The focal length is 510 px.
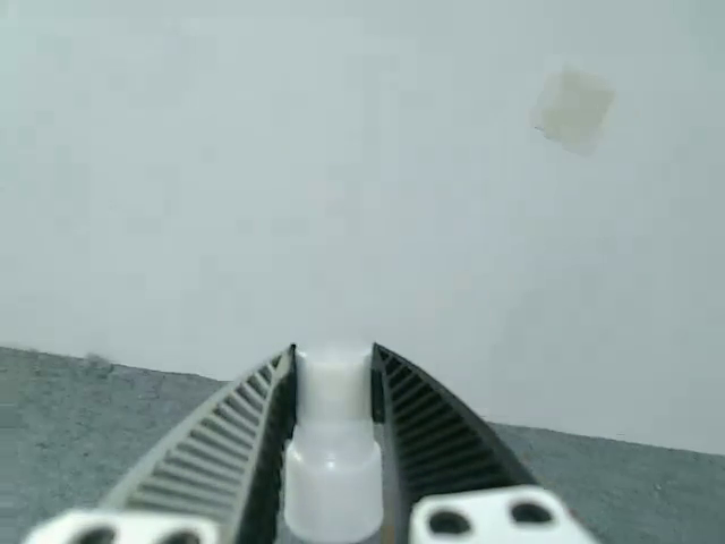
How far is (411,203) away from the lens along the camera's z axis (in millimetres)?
540

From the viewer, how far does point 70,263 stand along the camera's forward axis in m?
0.549

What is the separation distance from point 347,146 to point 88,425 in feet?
1.171

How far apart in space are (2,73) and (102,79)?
96mm

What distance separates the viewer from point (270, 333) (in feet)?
1.932

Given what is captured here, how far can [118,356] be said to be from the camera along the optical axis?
23.36 inches

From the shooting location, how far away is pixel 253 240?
548 mm

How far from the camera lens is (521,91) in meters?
0.508

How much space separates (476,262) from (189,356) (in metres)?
0.345

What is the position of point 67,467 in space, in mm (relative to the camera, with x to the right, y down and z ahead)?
(-245, 157, 426)

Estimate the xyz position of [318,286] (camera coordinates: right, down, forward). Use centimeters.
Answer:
(-4.8, 0.8, 57.3)

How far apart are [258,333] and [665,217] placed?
1.524 feet

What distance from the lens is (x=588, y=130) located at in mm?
516

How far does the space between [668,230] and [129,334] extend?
0.614 m

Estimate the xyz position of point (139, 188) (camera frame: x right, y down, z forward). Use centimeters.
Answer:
(-22.5, -9.2, 52.1)

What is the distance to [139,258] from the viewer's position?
556mm

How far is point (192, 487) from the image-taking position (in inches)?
3.22

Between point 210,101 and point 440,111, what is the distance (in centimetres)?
22.0
